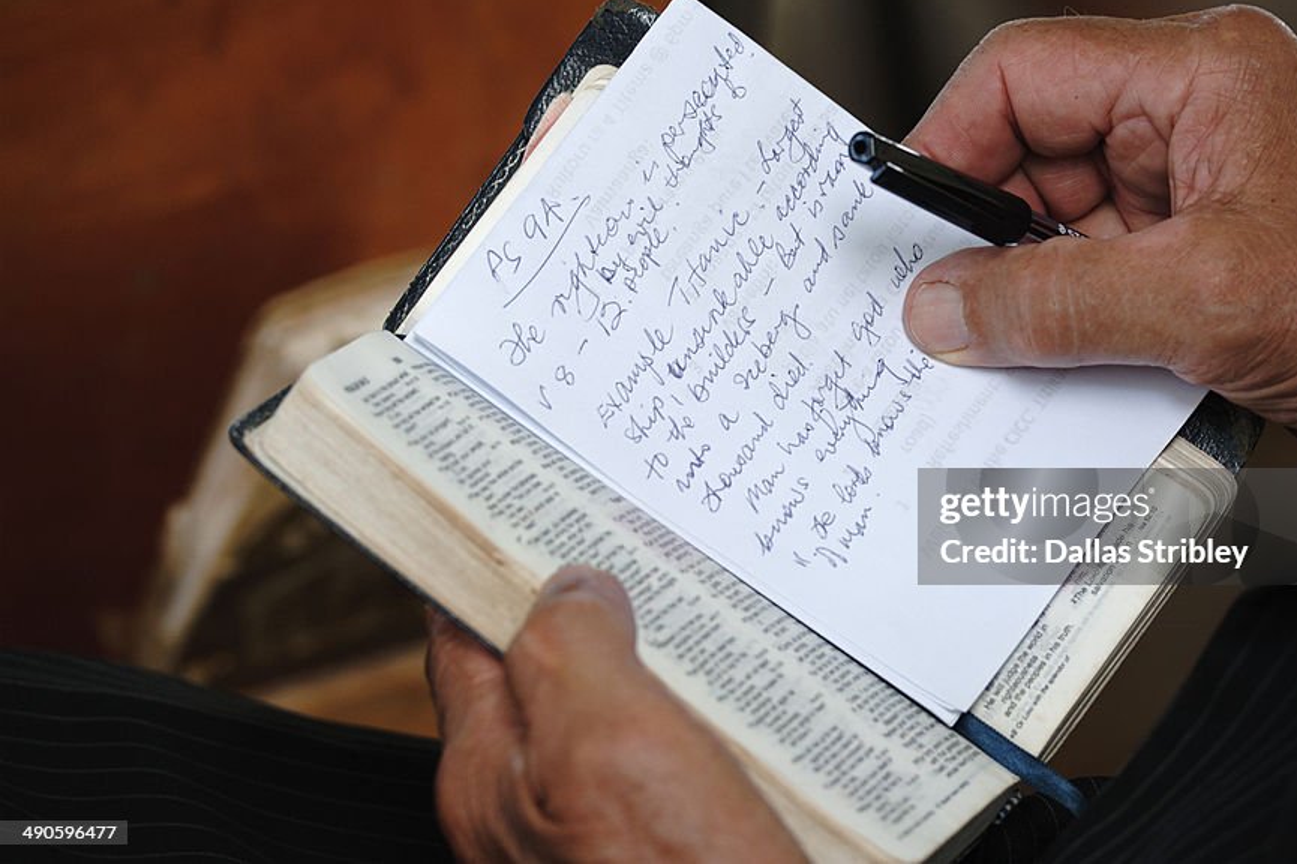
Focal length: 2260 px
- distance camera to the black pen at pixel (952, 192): 46.3 centimeters
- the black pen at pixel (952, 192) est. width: 0.9 centimeters
